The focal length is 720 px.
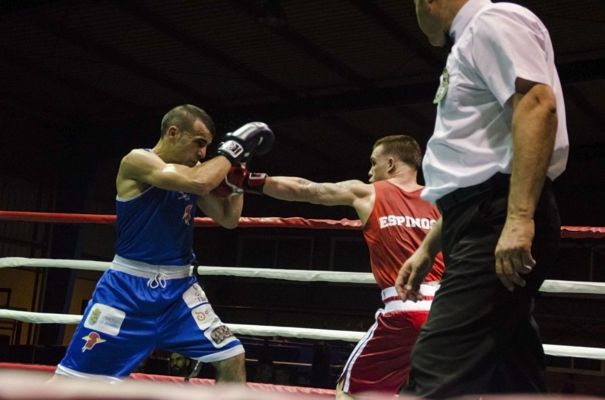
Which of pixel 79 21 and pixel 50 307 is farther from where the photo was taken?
pixel 50 307

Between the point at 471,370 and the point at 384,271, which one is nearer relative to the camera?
the point at 471,370

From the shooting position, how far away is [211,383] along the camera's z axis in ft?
9.11

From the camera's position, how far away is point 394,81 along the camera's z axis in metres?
10.1

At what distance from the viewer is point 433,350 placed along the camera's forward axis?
52.8 inches

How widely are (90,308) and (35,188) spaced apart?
11.4 meters

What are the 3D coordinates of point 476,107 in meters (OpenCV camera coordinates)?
(0.36, -0.19, 1.48)

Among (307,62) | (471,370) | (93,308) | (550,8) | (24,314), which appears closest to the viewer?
(471,370)

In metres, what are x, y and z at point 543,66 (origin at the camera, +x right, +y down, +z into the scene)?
(0.47, -0.26, 1.39)

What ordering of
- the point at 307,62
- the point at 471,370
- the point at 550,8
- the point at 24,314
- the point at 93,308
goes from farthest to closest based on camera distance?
the point at 307,62
the point at 550,8
the point at 24,314
the point at 93,308
the point at 471,370

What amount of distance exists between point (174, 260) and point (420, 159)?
1.03 m

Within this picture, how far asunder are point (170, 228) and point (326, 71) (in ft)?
24.9

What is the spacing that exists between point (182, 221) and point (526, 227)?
5.08ft

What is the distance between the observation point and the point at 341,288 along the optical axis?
1453 centimetres

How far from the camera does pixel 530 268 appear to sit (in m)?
1.31

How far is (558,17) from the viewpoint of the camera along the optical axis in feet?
25.9

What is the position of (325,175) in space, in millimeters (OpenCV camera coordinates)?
(474, -495, 14531)

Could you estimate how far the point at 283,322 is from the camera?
46.1 feet

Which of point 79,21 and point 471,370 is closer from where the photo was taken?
point 471,370

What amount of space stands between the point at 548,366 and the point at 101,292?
9486mm

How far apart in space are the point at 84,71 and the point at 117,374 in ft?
27.5

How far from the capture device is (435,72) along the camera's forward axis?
31.3 feet

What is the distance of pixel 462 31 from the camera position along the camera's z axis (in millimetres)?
1538
